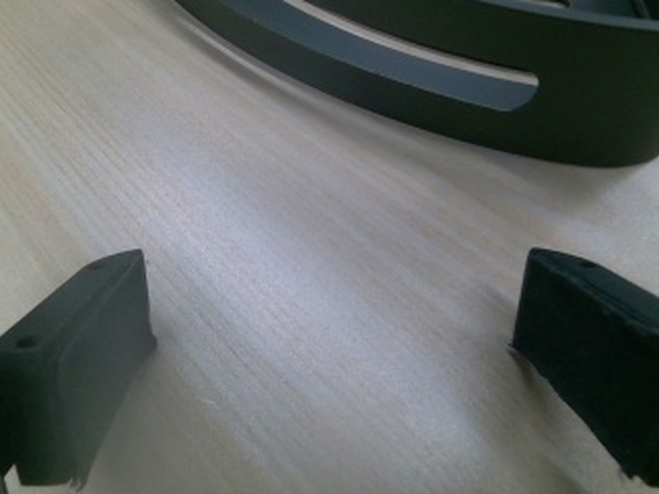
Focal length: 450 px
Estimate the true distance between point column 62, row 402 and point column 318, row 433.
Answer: 52 millimetres
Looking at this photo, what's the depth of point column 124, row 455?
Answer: 89 millimetres
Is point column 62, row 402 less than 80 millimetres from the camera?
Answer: Yep
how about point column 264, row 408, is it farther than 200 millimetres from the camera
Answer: Nope
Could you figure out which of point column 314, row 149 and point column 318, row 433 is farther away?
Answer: Point column 314, row 149
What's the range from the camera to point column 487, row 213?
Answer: 121 millimetres
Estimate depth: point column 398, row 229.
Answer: 117 millimetres
